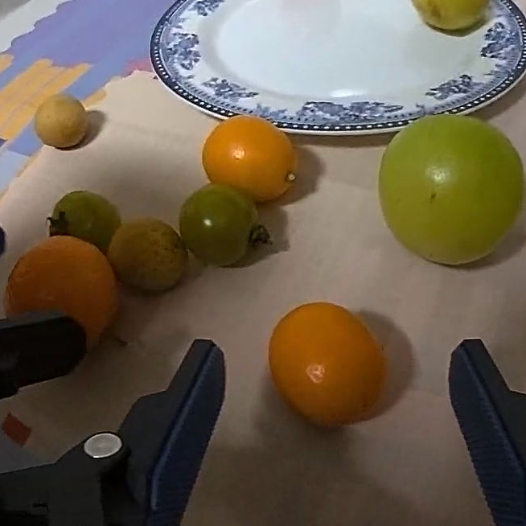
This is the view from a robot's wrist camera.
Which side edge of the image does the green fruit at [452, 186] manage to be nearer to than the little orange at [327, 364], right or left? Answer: right
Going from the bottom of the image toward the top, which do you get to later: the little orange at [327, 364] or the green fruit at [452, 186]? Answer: the green fruit
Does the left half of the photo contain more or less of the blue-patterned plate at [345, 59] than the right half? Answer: less
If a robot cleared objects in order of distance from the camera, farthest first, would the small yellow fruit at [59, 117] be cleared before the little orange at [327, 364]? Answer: yes
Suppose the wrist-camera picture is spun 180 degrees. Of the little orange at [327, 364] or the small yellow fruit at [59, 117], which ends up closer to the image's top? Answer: the little orange
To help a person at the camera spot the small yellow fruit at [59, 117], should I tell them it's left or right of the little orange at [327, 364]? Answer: left
